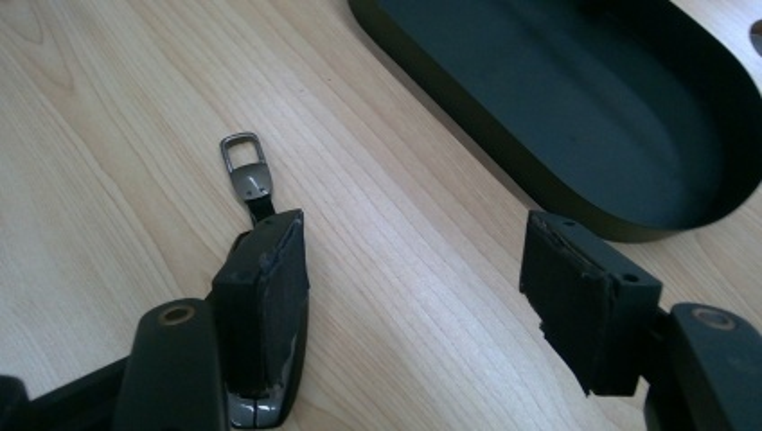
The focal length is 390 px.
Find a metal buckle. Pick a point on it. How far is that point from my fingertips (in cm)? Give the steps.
Where the fingertips would meet: at (411, 237), depth: about 11.2 cm
Metal buckle: at (250, 175), depth: about 20.9 cm
Ahead = object depth - fingertip depth = 20.9 - 11.2 = 9.7 cm
Right of the fingertips: about -7.8 cm
Down from the fingertips: about -2.8 cm
Distance = sqrt(ahead^2 + right^2 + down^2) = sqrt(9.7^2 + (-7.8)^2 + (-2.8)^2) = 12.8 cm
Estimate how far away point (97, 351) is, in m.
0.184
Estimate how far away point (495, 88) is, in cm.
25.0
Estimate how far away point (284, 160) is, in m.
0.223
